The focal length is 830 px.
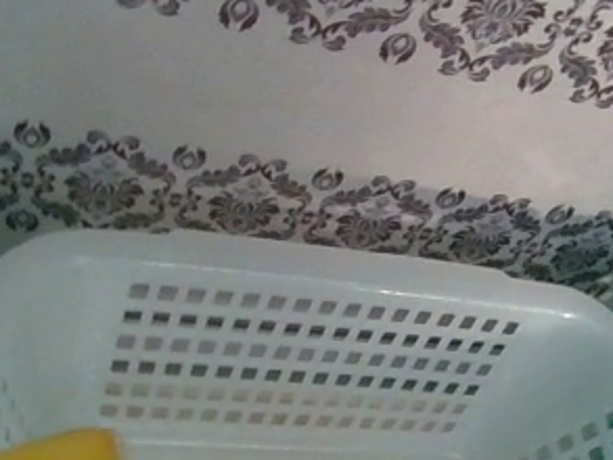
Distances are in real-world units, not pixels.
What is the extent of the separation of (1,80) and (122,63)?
4.3 cm

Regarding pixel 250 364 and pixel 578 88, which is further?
pixel 250 364

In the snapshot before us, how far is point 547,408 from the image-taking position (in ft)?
1.191

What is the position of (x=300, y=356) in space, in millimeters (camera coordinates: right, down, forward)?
(-2, 52, 344)

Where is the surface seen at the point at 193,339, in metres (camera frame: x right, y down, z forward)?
(-0.043, 0.042, 0.327)

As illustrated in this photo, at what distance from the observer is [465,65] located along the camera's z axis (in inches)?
12.10

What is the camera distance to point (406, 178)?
1.184ft

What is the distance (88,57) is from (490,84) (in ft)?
0.493

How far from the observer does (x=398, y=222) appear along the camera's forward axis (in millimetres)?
386

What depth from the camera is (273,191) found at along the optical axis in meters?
0.361

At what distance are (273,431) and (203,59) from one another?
16.9 cm

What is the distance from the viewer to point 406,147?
344 mm

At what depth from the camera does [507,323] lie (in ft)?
1.139

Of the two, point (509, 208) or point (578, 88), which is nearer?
point (578, 88)

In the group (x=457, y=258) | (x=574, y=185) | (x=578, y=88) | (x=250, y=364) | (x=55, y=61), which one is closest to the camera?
(x=55, y=61)

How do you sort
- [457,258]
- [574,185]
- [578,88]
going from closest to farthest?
[578,88] → [574,185] → [457,258]

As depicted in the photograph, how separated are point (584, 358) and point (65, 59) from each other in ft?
0.789

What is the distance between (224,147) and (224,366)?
0.089m

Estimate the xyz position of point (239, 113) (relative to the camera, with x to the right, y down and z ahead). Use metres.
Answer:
(-0.025, -0.045, 0.320)

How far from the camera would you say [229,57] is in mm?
296

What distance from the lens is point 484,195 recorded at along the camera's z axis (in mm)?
374

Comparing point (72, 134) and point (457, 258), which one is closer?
point (72, 134)

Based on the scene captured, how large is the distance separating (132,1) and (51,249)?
88mm
